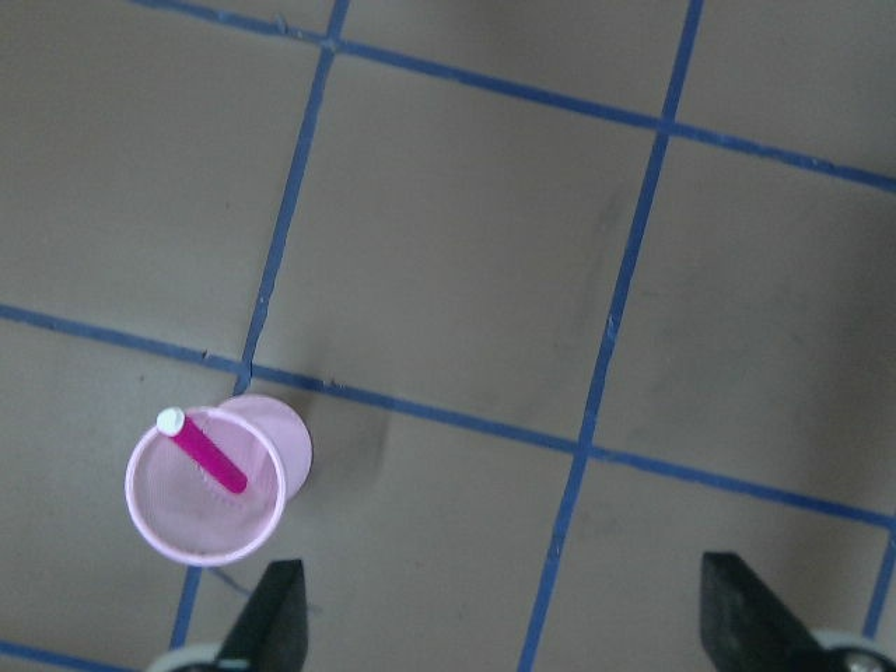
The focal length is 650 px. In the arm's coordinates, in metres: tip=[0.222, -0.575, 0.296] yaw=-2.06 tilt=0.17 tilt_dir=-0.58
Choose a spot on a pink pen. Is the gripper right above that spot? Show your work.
Pink pen: pixel (172, 420)
Spot straight below the gripper: (463, 442)
Error right in the picture ≈ -0.156 m
Error up in the picture ≈ 0.028 m
Picture right, in the arm's axes = (cos(yaw), sin(yaw)) = (cos(-2.06), sin(-2.06)) = (-0.470, -0.883)
Picture up, in the arm's axes = (-sin(yaw), cos(yaw)) = (0.883, -0.470)
Move = error right * picture right + error up * picture up = -0.156 * (-0.470, -0.883) + 0.028 * (0.883, -0.470) = (0.098, 0.125) m
New position = tip + move = (0.222, -0.575) + (0.098, 0.125) = (0.320, -0.450) m
Length of the move = sqrt(0.098^2 + 0.125^2) = 0.159 m
Lined up (within 0.02 m)? 0.159 >= 0.02, so no
